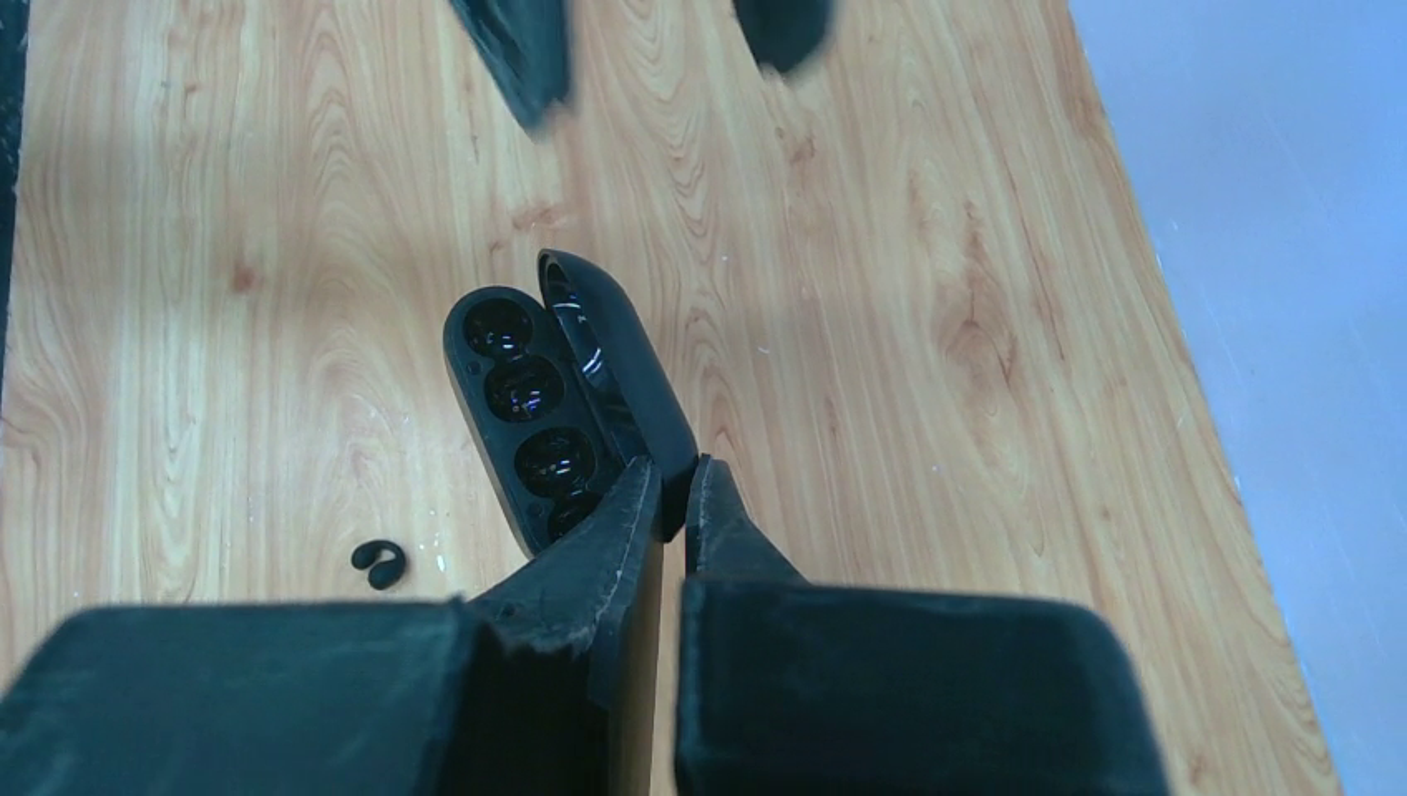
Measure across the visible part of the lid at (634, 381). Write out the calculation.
Real span ≈ 1.6 cm
Opposite edges: (592, 401), (663, 368)
Span in the image = √((663 − 592)² + (401 − 368)²) = 78 px
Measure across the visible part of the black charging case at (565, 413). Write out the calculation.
Real span ≈ 4.1 cm
Opposite edges: (479, 451), (663, 370)
Span in the image = √((663 − 479)² + (451 − 370)²) = 201 px
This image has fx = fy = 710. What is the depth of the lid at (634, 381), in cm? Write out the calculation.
Depth = focal length × real span ÷ span in the image = 710 × 1.6 ÷ 78 = 14.6 cm
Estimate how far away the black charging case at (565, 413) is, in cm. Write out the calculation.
Depth = focal length × real span ÷ span in the image = 710 × 4.1 ÷ 201 = 14.5 cm
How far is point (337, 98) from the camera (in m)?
0.44
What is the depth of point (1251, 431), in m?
0.44
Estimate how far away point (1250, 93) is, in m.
0.42
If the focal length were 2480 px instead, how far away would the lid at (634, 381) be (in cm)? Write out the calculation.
Depth = focal length × real span ÷ span in the image = 2480 × 1.6 ÷ 78 = 50.9 cm
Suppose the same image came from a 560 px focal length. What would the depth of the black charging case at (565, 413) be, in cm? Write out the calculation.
Depth = focal length × real span ÷ span in the image = 560 × 4.1 ÷ 201 = 11.4 cm
